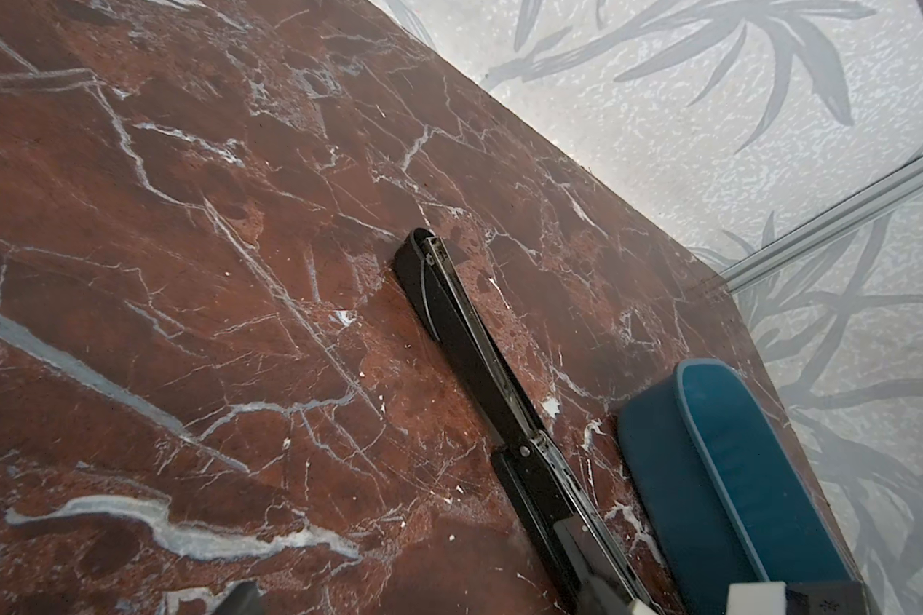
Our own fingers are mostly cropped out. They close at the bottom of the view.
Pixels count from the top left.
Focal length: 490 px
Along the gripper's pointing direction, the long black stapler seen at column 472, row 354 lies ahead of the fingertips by 7.8 in.
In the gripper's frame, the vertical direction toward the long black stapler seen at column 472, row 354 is down.
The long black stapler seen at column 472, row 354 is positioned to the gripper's right.
